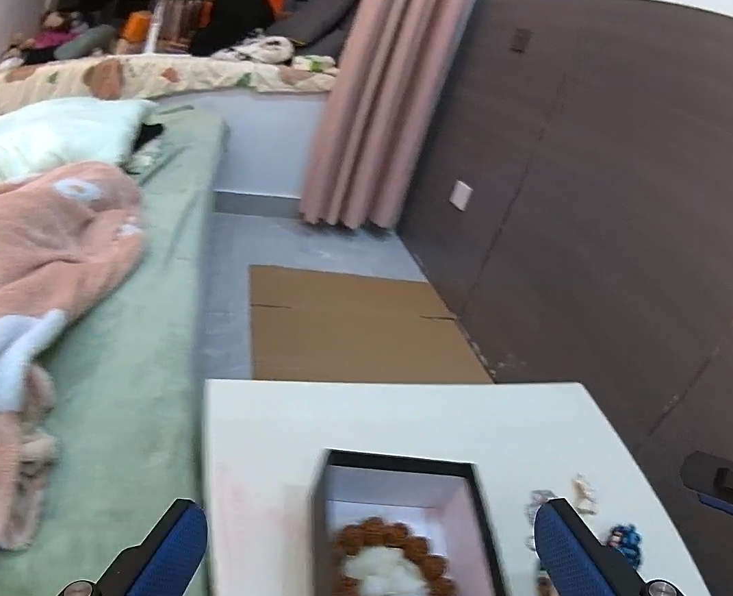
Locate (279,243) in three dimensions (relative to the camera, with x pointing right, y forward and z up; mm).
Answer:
(-335, 1615, 218)

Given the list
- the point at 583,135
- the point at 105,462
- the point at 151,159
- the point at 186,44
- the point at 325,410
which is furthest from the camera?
the point at 186,44

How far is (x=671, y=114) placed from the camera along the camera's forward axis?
2.251 ft

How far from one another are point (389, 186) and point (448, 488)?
1601 millimetres

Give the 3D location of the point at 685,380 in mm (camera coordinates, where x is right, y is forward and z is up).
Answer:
(615, 632, -124)

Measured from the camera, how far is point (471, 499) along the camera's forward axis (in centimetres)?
24.9

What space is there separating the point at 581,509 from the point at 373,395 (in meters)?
0.227

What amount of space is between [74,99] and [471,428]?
1.037 m

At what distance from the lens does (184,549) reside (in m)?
0.082

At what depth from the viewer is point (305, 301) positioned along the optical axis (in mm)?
1316

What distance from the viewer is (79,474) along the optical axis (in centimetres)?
23.1

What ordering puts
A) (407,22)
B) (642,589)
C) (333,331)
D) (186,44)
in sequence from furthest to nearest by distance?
(186,44), (407,22), (333,331), (642,589)

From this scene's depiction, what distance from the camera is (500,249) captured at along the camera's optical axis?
1244 millimetres

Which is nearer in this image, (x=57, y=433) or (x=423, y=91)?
(x=57, y=433)

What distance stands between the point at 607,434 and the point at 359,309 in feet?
3.276

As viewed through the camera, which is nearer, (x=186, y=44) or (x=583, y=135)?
(x=583, y=135)

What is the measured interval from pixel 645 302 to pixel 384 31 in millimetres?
1257

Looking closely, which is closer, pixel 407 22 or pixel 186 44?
pixel 407 22

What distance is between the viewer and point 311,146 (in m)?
1.695

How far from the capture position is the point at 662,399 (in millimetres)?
675

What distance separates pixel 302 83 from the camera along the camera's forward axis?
1.517 meters

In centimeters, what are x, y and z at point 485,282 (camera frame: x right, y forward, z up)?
(37.5, 130.4, 5.7)

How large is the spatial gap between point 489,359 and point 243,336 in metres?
0.723
